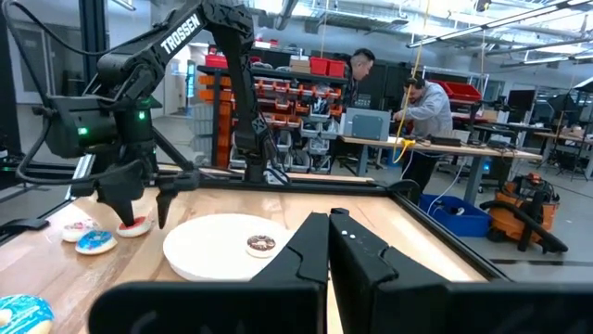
**Suppose two copies of the blue donut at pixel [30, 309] slid sideways at the same speed in opposite directions. Which way, left or right, is the one that exits the photo first going?**
Left

**If the gripper closed right now aiming at the blue donut, on which side of the blue donut, from the camera's view, would the gripper close, left or right?**
Right

**Using clock directions with 12 straight ahead, is the white plate at pixel [205, 245] nearer 3 o'clock or 9 o'clock for someone in front of the camera facing it?**
3 o'clock

